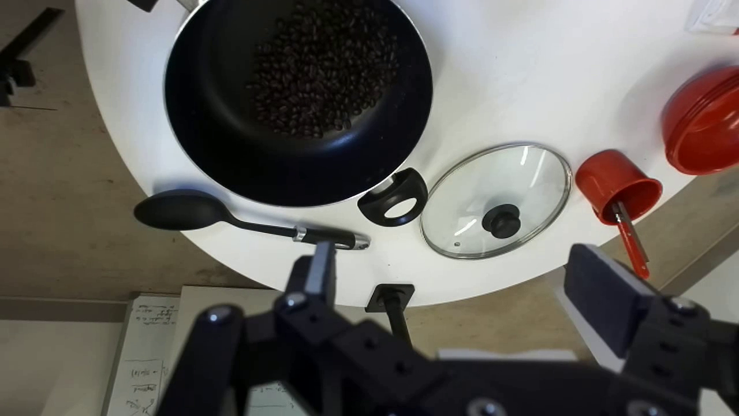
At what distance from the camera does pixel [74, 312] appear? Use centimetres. ~185.0 cm
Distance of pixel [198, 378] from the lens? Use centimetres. ~8.6 cm
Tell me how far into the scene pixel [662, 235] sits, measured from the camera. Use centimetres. ~233.4 cm
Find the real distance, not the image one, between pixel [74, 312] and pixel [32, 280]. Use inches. ~8.5 in
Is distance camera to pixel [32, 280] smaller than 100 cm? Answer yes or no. no
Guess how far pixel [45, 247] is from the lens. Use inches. ~64.0 in
